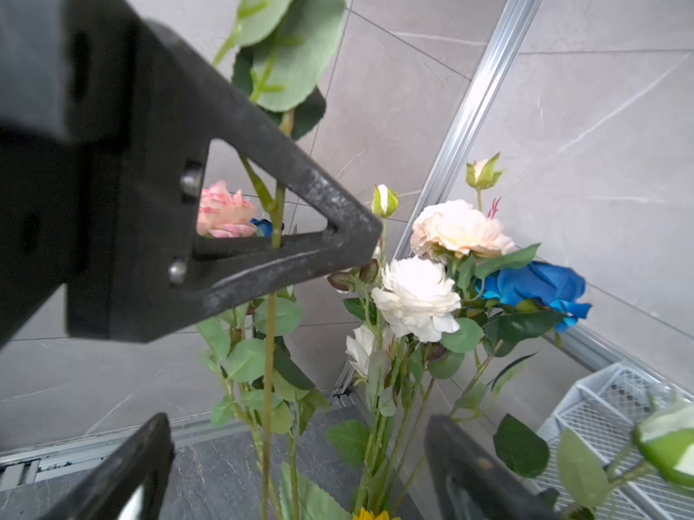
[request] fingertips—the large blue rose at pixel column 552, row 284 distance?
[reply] approx. 24.5 cm
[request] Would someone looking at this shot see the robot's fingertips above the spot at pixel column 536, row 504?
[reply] yes
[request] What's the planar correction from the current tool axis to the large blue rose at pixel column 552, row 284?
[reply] 19.8 cm to the right, 3.3 cm down
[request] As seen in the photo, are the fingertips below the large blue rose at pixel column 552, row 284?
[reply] yes
